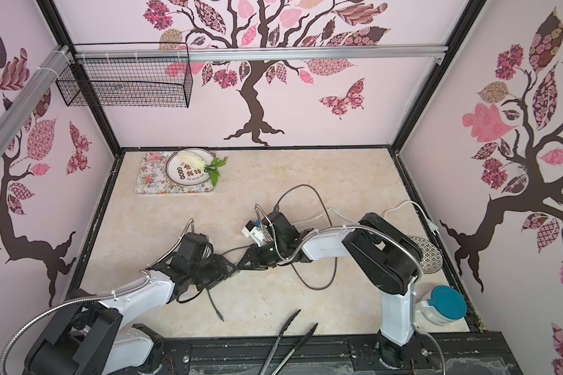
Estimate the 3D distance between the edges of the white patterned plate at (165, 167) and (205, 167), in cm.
16.1
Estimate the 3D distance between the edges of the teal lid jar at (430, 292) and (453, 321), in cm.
8.3
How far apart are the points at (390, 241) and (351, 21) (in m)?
0.710
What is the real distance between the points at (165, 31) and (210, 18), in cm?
14.7
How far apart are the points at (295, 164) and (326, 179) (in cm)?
13.4
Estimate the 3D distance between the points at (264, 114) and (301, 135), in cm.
19.2
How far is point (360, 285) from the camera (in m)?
0.878
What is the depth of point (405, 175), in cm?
121.1
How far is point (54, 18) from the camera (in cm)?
83.0
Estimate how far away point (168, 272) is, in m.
0.645
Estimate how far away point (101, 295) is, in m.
0.482
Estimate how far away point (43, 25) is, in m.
0.832
